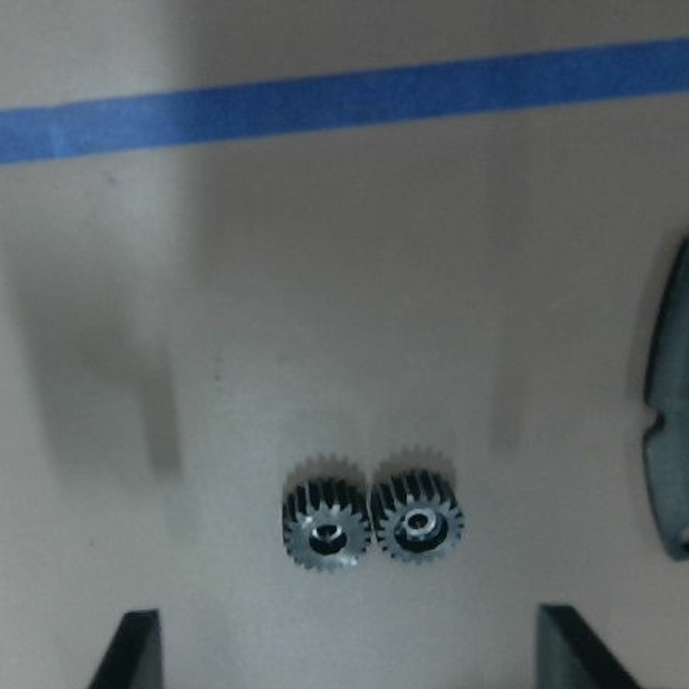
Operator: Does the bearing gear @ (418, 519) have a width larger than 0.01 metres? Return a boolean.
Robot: true
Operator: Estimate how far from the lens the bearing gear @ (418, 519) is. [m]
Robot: around 0.180 metres
